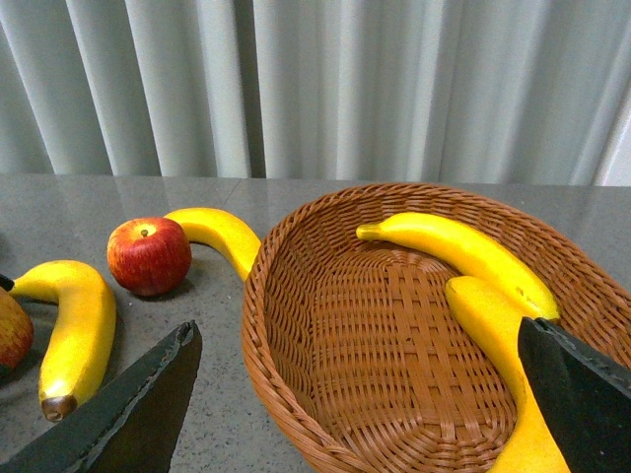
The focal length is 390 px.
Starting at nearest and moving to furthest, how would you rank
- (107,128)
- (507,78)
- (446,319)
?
1. (446,319)
2. (507,78)
3. (107,128)

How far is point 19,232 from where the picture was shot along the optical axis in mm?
477

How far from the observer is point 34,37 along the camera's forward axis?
55.1 cm

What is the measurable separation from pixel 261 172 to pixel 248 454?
48.3 cm

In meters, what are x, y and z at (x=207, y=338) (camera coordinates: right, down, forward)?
(-0.088, 0.079, 0.317)

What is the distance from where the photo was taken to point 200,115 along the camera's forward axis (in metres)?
0.640

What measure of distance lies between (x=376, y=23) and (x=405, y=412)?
0.502 metres

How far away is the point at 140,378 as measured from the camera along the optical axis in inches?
3.02

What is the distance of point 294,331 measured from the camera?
0.940 ft

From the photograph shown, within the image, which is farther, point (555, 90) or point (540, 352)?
point (555, 90)

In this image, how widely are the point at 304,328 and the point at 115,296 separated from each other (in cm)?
18.8

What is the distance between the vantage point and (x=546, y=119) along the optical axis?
59.6cm

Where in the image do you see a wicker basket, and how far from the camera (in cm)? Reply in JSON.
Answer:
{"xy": [267, 297], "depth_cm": 27.1}

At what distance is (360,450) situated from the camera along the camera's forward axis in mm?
224

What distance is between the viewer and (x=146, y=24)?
0.533 meters

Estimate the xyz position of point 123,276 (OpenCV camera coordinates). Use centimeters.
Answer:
(-16.8, 3.1, 34.1)

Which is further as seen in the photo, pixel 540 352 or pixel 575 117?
pixel 575 117

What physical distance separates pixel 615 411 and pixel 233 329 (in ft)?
0.937
